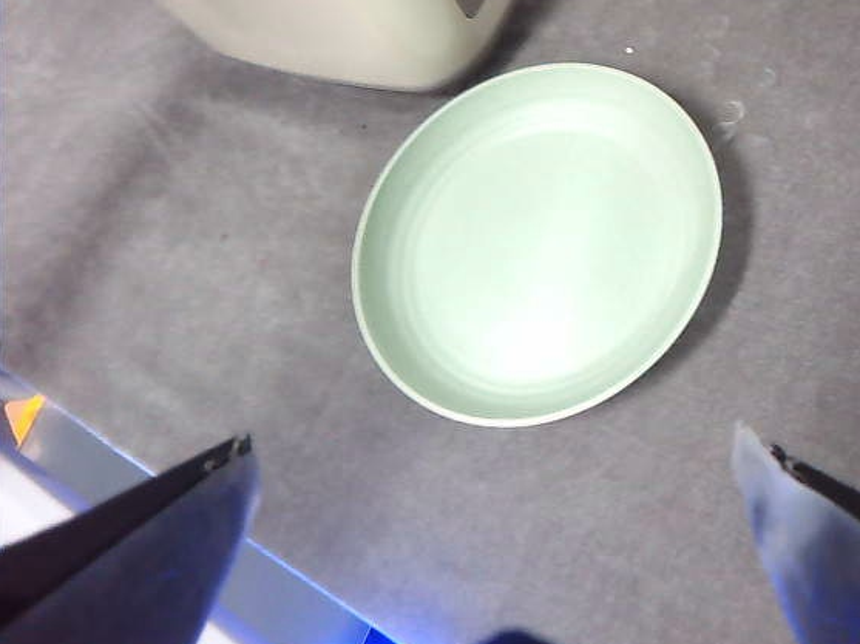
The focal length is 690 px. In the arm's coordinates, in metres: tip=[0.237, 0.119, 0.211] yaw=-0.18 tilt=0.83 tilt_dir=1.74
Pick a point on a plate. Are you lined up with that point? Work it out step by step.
Plate: pixel (538, 246)
Spot straight below the gripper: (657, 545)
Offset right in the picture ≈ -0.048 m
Offset up in the picture ≈ 0.149 m
Picture right, in the arm's axes = (cos(yaw), sin(yaw)) = (cos(-0.18), sin(-0.18)) = (0.984, -0.179)
Picture up, in the arm's axes = (-sin(yaw), cos(yaw)) = (0.179, 0.984)
Move = offset right × picture right + offset up × picture up = -0.048 × (0.984, -0.179) + 0.149 × (0.179, 0.984) = (-0.021, 0.155) m
Target = tip + move = (0.237, 0.119) + (-0.021, 0.155) = (0.216, 0.274) m
Length of the move = √((-0.021)² + 0.155²) = 0.156 m
Lined up (within 0.02 m)? 0.156 ≥ 0.02, so no
